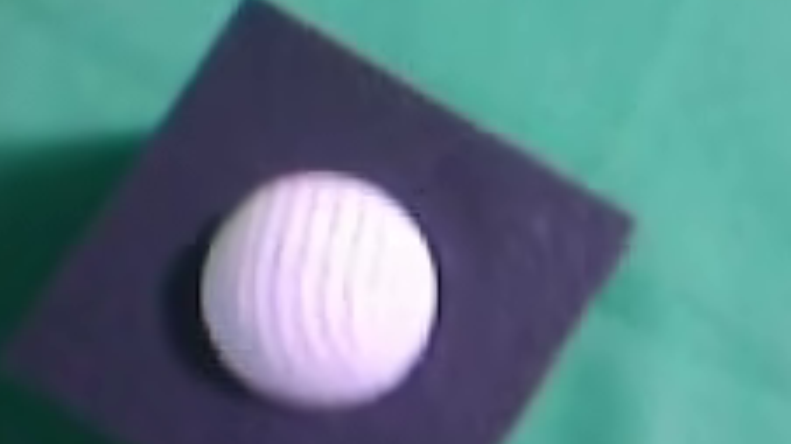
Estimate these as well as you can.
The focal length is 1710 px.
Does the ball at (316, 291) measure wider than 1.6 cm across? Yes.
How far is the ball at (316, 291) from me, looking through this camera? Approximately 28.6 cm.
